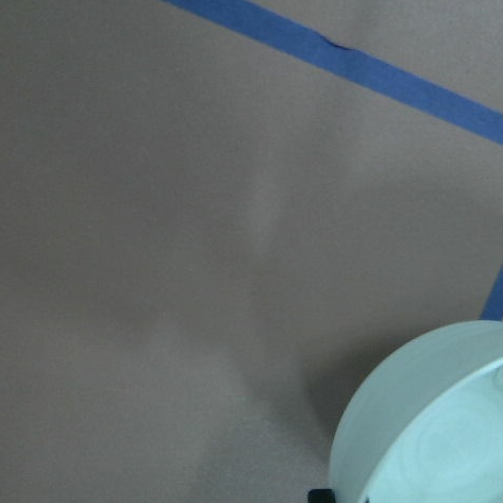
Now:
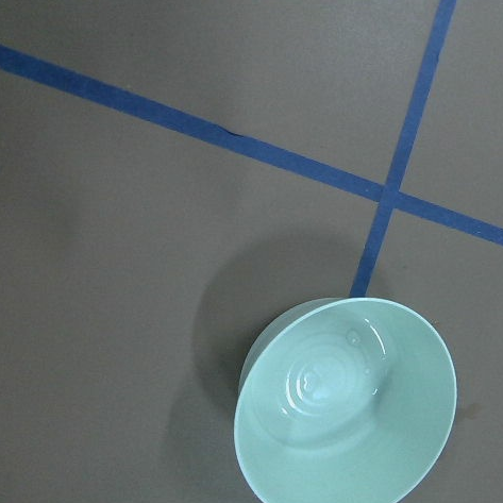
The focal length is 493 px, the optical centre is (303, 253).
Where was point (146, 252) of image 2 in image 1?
[197, 222]
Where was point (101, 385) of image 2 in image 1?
[128, 408]
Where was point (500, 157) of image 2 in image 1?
out of view
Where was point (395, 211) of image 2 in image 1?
out of view
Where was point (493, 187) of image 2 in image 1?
out of view
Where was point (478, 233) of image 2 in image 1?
out of view
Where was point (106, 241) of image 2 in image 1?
[140, 203]
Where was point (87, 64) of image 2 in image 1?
out of view
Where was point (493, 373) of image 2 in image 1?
out of view
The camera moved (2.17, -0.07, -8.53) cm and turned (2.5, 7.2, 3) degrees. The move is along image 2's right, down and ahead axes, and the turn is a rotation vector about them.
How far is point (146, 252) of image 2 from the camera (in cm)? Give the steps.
In image 1: (197, 222)
Lens distortion: small
With the camera's turn undone = (197, 222) rotated by (-2.5, -7.2, -3) degrees = (129, 250)
Disparity in x = 129 - 146 = -17 px
Pixels from centre = 129 - 303 = -174 px
Depth = (focal length * move right - pixels from centre * move ahead) / disparity = (493 * 2.17 - (-174) * (-8.53)) / (-17) = (1069.81 - 1484.22) / (-17) = -414.41 / (-17) = 24.4 cm
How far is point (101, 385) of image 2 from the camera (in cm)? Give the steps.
In image 1: (128, 408)
Lens distortion: small
With the camera's turn undone = (128, 408) rotated by (-2.5, -7.2, -3) degrees = (61, 453)
Disparity in y = 453 - 385 = 68 px
Pixels from centre = 453 - 253 = 200 px
Depth = (focal length * move down - pixels from centre * move ahead) / disparity = (493 * (-0.07) - 200 * (-8.53)) / 68 = (-34.51 - (-1706)) / 68 = 1671.49 / 68 = 24.6 cm
